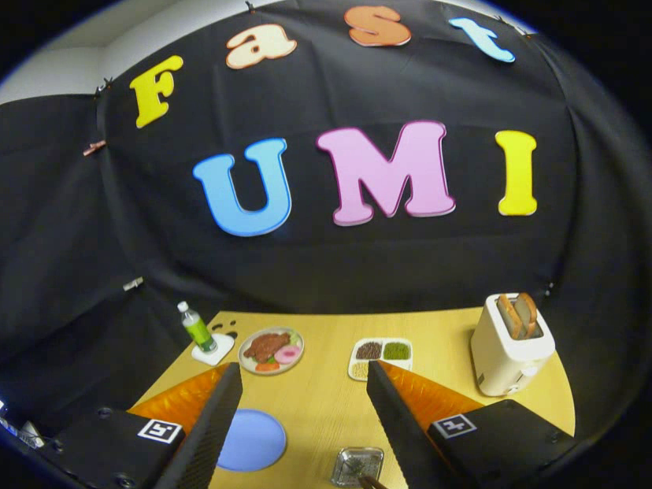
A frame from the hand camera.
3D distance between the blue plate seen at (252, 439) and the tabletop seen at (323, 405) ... 18.4 cm
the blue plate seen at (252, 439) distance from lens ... 37.1 cm
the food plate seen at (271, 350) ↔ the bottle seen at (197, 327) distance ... 23.9 cm
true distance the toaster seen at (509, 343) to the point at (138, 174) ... 129.9 cm
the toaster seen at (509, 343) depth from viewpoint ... 35.1 cm
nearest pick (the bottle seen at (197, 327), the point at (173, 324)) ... the bottle seen at (197, 327)
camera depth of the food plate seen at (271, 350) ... 65.4 cm
